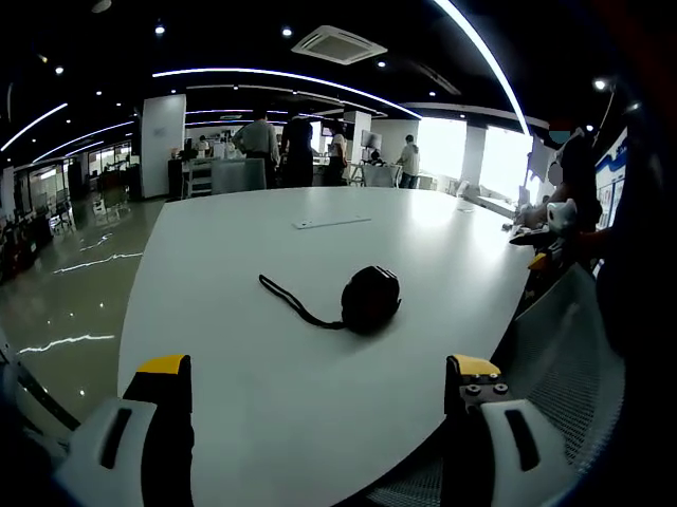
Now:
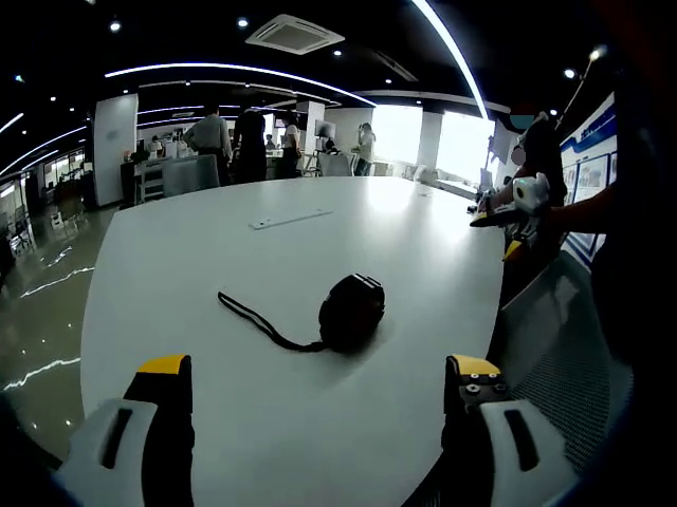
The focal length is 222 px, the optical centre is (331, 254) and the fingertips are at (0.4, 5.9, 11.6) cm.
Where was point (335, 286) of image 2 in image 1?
[357, 274]
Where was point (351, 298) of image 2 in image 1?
[369, 285]
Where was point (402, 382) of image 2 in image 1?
[408, 365]
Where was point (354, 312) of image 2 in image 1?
[372, 297]
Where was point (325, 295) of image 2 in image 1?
[348, 280]
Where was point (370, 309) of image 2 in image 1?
[387, 297]
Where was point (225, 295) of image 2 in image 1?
[266, 277]
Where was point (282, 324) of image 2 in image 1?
[311, 304]
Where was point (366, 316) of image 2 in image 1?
[383, 304]
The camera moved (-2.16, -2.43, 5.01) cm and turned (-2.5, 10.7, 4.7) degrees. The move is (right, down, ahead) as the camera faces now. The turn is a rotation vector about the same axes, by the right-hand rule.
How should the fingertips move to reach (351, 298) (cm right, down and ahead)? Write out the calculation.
In image 1: (369, 285)
Lens distortion: small
Without the rotation = (369, 285) rotated by (2.5, -10.7, -4.7) degrees = (329, 273)
Disparity in y = 273 - 298 = -25 px
Pixels from centre = 273 - 254 = 19 px
Depth = (focal length × move down - pixels from centre × move ahead) / disparity = (222 × (-2.43) - 19 × 5.01) / (-25) = (-539.46 - 95.19) / (-25) = -634.65 / (-25) = 25.4 cm
Right of the camera = (x - centre x) × depth / focal length = (351 - 331) × 25.4 / 222 = 2.3 cm
Down from the camera = (y - centre y) × depth / focal length = (298 - 254) × 25.4 / 222 = 5.0 cm
Offset = (right, down, depth) - fingertips = (2.3, 5.0, 25.4) - (0.4, 5.9, 11.6) = (1.9, -0.9, 13.8) cm
Between the fingers? no
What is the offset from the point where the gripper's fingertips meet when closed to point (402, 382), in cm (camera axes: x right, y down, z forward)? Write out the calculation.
In image 1: (408, 365)
Lens distortion: too large to triangulate
Depth by eye ≈ 22.5 cm
Right of the camera ≈ 8.6 cm
Down from the camera ≈ 15.5 cm
Offset = (right, down, depth) - fingertips = (8.6, 15.5, 22.5) - (0.4, 5.9, 11.6) = (8.2, 9.6, 10.9) cm
Between the fingers? no
